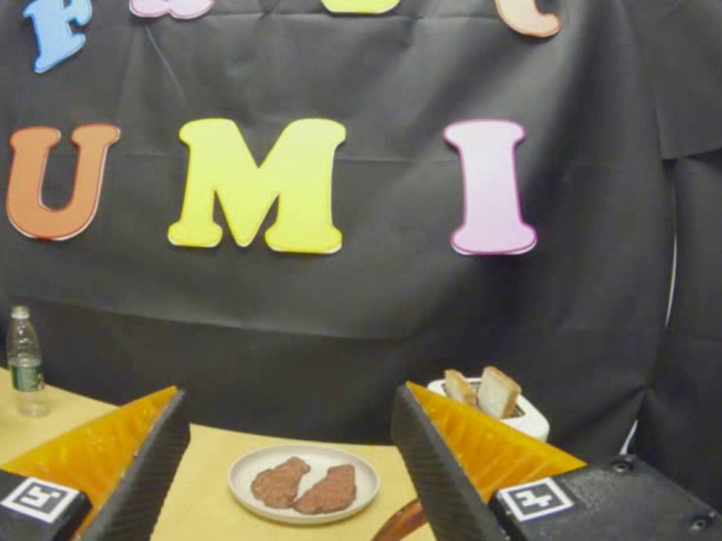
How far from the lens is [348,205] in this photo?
2.561ft

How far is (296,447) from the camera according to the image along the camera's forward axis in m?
0.588

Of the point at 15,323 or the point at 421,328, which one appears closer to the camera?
the point at 15,323

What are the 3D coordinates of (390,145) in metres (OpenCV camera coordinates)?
(0.063, -0.273, 0.782)

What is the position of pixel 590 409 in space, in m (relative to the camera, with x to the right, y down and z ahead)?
(0.506, 0.346, 0.762)

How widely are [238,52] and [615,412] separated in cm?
123.0

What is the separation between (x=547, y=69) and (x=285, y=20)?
60.2 cm

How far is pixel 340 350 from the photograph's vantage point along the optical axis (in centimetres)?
77.7

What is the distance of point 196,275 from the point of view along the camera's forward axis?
0.775 meters

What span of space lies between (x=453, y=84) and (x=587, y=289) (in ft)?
1.784

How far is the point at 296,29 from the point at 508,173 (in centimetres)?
57.7

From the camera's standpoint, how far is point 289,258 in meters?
0.778

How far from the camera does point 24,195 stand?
709 millimetres

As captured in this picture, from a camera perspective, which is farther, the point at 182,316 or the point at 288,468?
the point at 182,316

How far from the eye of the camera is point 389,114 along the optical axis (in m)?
0.784

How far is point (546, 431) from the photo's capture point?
0.407m

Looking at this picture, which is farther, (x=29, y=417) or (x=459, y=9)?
(x=459, y=9)
